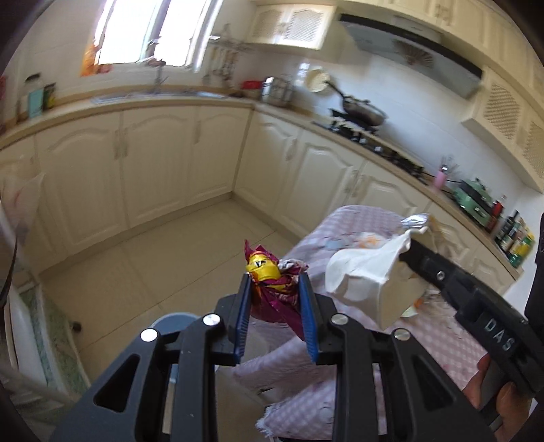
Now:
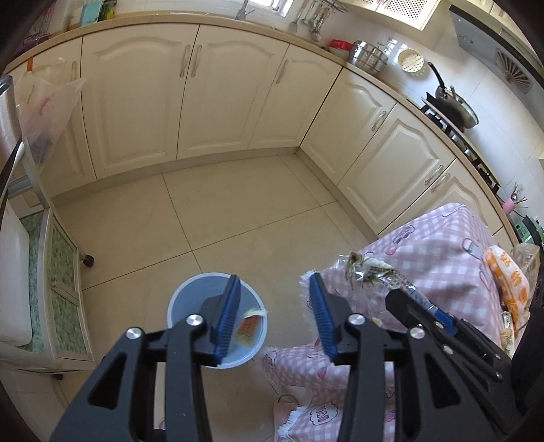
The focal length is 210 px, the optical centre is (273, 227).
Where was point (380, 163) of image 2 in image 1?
[302, 186]
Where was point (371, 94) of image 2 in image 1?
[280, 127]
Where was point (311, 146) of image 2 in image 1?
[242, 188]
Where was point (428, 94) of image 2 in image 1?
[332, 109]
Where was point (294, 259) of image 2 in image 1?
hidden
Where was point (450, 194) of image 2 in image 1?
[370, 192]
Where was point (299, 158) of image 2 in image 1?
[235, 201]
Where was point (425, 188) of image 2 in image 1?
[346, 195]
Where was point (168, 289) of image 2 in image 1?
hidden
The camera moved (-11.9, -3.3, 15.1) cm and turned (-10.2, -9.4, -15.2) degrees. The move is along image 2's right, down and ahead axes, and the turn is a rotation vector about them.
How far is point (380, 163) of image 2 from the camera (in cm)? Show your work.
In image 1: (302, 186)
Lens distortion: too large to triangulate
Estimated depth ~ 99.0 cm
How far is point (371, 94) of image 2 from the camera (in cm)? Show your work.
In image 1: (280, 127)
Lens distortion: too large to triangulate
Estimated depth ~ 87.1 cm
